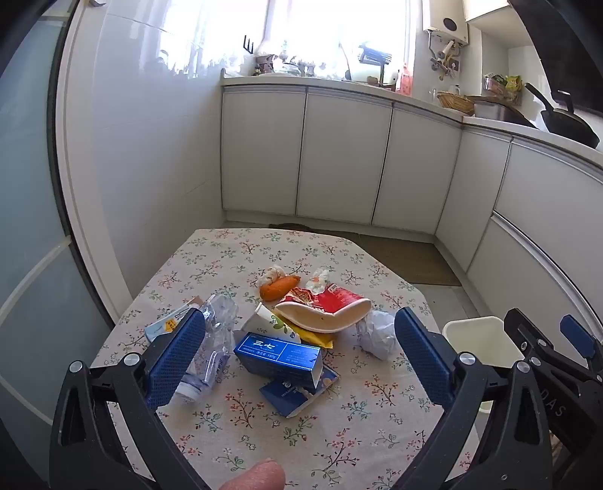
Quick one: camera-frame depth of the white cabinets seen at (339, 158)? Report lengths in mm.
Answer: About 1037 mm
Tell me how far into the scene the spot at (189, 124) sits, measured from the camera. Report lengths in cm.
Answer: About 70.7 cm
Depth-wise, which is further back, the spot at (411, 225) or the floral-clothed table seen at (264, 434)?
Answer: The spot at (411, 225)
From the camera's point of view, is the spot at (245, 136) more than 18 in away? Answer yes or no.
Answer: Yes
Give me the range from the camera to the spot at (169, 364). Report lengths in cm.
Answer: About 7.1 cm
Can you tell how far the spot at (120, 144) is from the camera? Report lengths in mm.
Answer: About 399 mm
